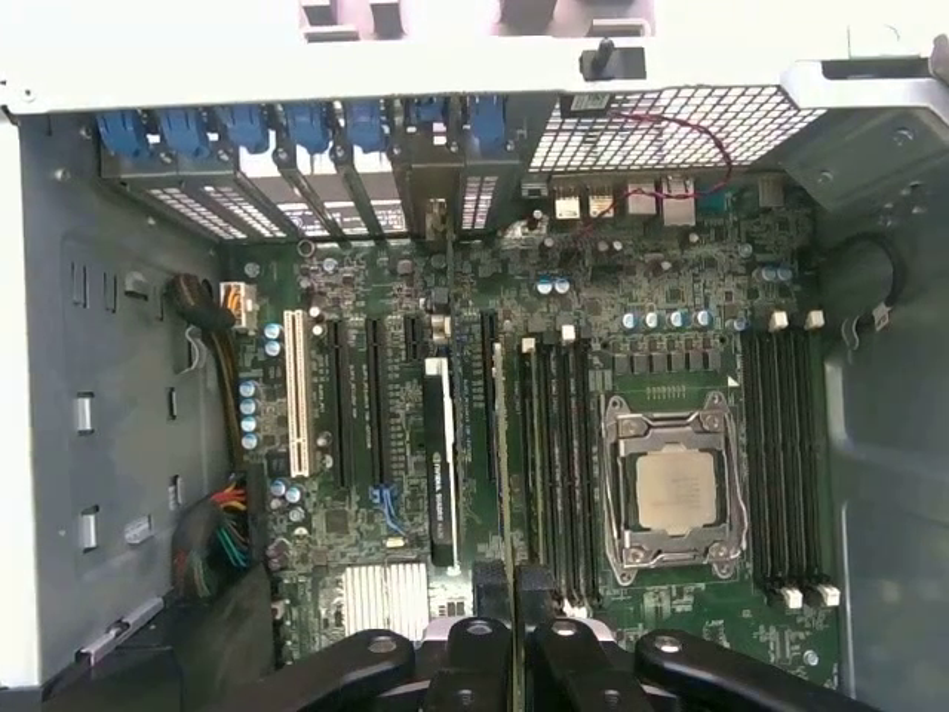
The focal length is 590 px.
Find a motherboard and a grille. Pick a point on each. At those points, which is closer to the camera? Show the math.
Motherboard: pixel (584, 404), depth ~ 31.7 cm
Grille: pixel (752, 117), depth ~ 23.0 cm
Comparison: 23.0 < 31.7
Answer: grille
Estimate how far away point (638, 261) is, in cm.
32.3
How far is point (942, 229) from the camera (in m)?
0.245
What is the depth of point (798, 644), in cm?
32.2
